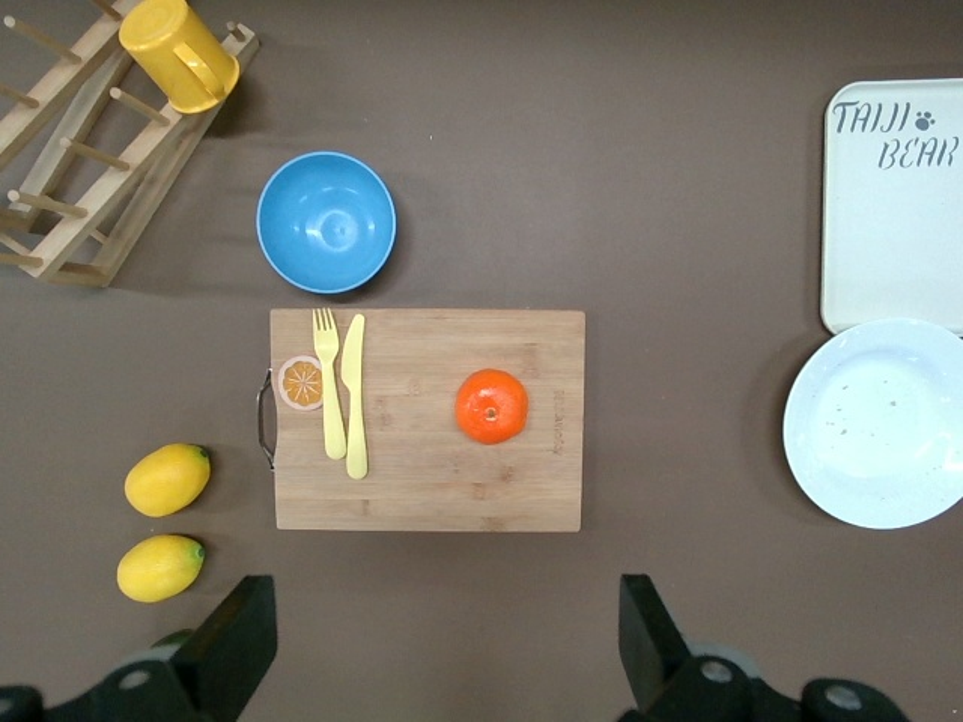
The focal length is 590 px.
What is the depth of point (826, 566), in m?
0.644
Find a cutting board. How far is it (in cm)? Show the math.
Pixel: (432, 480)
Edge pixels: (277, 419), (583, 419)
Apparent size = 583 - 277 = 306 px
Real size ≈ 32.1 cm
Distance from the camera = focal length * real size / apparent size = 590 * 32.1 / 306 = 61.9 cm
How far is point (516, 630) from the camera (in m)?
0.648
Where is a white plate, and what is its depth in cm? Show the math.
Pixel: (874, 409)
Edge pixels: (873, 322), (873, 527)
Apparent size = 527 - 322 = 205 px
Real size ≈ 21.7 cm
Distance from the camera = focal length * real size / apparent size = 590 * 21.7 / 205 = 62.5 cm
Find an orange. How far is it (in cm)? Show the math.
Pixel: (492, 397)
Edge pixels: (491, 369), (491, 442)
Apparent size = 442 - 369 = 73 px
Real size ≈ 7.1 cm
Distance from the camera = focal length * real size / apparent size = 590 * 7.1 / 73 = 57.4 cm
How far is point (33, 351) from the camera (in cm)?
62.0
